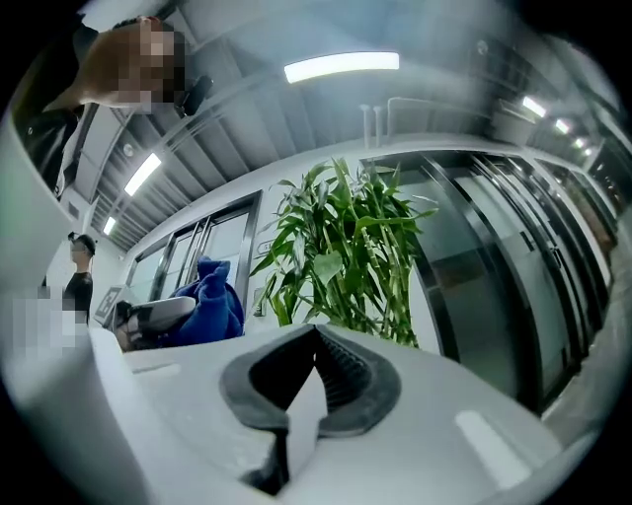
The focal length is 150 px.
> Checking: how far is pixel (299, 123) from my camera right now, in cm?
159.3 cm.
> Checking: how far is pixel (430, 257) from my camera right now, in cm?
85.0 cm.
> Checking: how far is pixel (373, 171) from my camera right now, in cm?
53.6 cm.
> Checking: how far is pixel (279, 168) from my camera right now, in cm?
182.2 cm.
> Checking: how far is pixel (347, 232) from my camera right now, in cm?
44.5 cm.
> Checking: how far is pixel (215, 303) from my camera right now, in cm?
14.5 cm.
